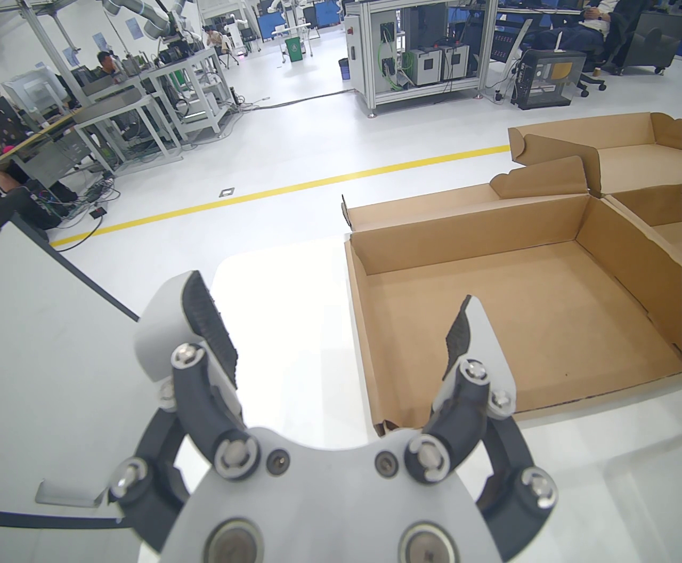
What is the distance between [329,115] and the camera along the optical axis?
9.624ft

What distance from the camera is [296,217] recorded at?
1796 millimetres

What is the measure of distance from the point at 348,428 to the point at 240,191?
2.289 meters

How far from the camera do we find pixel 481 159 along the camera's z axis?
6.046 feet

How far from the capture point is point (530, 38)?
2301 mm

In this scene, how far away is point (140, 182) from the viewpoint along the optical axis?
2.782 m

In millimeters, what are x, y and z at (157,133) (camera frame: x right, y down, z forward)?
(-2201, -1915, 3070)

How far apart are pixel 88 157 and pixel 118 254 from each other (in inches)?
125.43

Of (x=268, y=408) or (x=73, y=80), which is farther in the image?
(x=73, y=80)

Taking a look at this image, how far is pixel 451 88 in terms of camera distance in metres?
2.503

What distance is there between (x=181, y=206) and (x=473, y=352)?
104.60 inches

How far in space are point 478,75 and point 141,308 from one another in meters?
3.630

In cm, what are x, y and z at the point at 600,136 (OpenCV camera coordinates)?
(51.7, -28.7, 44.0)

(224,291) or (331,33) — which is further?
(331,33)

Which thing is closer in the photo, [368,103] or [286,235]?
[286,235]

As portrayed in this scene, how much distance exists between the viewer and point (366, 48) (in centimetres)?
223.1

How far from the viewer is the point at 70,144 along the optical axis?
282.7 cm

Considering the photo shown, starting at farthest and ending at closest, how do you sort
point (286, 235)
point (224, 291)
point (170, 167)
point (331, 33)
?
point (331, 33) → point (170, 167) → point (286, 235) → point (224, 291)

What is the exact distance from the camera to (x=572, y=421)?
0.211 metres

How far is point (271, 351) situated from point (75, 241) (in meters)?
3.042

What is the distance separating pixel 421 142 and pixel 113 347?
2463 millimetres

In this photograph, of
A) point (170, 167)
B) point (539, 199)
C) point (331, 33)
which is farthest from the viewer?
point (331, 33)

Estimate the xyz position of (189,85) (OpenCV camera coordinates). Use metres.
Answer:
(-1.758, -2.453, 2.964)
